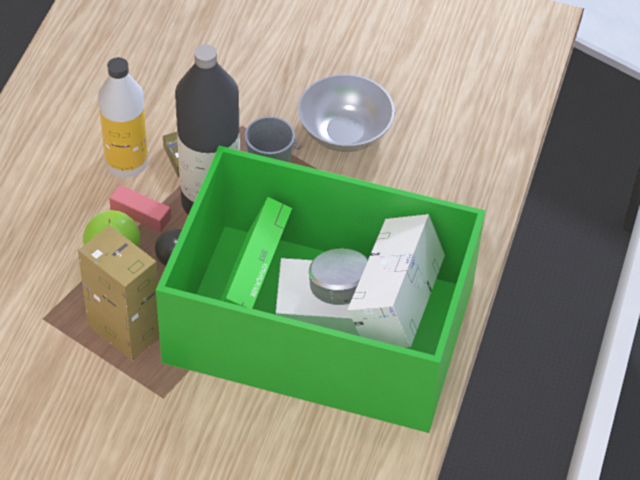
Which one's further back, the box near <120, 292> or the bowl near <346, 112>?
the bowl

Determine whether the can near <336, 275> is positioned at a distance of less than 550cm from the camera.
yes

What's the depth of the block near <140, 208> in this frame in cm?
approximately 250cm

